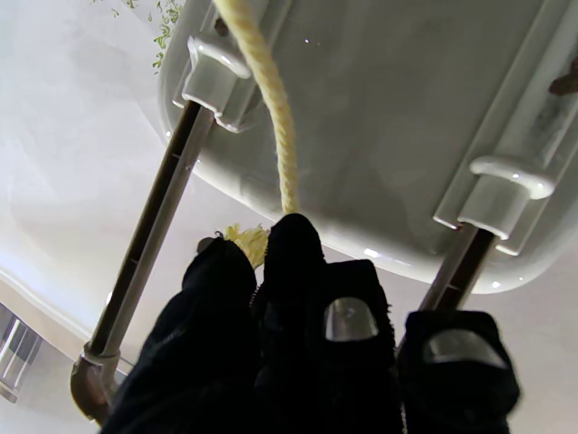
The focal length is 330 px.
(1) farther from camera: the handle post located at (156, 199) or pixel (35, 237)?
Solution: Pixel (35, 237) lies farther out.
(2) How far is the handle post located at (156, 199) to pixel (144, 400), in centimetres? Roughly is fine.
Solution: They're about 7 centimetres apart.
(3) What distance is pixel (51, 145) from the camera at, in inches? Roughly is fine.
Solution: I'd say 17 inches.
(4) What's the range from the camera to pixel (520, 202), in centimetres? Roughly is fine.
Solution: Approximately 10 centimetres.
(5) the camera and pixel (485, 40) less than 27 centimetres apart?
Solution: yes
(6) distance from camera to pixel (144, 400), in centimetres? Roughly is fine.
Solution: Close to 7 centimetres.
